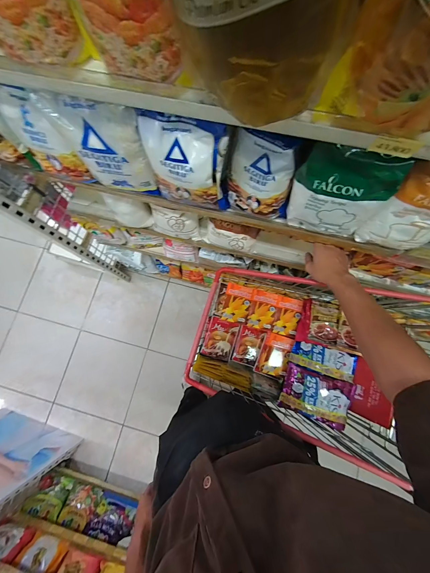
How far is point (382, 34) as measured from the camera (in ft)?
0.632

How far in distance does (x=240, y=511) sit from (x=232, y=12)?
0.452m

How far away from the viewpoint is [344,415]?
0.716 metres

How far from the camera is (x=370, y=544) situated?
191mm

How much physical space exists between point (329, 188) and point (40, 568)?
4.745ft

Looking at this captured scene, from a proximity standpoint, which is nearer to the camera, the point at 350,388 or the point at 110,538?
the point at 350,388

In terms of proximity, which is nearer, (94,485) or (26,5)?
(26,5)

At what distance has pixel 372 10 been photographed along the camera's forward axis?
0.189m

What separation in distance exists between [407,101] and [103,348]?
1556 mm

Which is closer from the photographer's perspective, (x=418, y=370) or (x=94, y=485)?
(x=418, y=370)

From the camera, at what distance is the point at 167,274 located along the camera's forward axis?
4.242 ft

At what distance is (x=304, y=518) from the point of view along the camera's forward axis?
0.238 meters

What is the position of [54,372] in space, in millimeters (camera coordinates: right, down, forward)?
(-943, 505, 1420)

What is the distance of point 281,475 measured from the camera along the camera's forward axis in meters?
0.306

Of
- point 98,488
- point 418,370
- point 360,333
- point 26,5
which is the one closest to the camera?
point 26,5

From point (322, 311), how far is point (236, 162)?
530 mm

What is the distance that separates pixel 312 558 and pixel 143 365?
1299 millimetres

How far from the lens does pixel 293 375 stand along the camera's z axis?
0.742m

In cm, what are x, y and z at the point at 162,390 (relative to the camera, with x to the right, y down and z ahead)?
(-29.5, 58.4, 136.2)

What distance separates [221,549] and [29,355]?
1661 mm

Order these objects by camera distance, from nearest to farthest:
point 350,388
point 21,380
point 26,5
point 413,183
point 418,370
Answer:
1. point 26,5
2. point 418,370
3. point 413,183
4. point 350,388
5. point 21,380

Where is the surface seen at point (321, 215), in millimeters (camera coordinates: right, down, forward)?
(190, -127, 432)

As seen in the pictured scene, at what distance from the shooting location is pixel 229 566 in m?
0.214
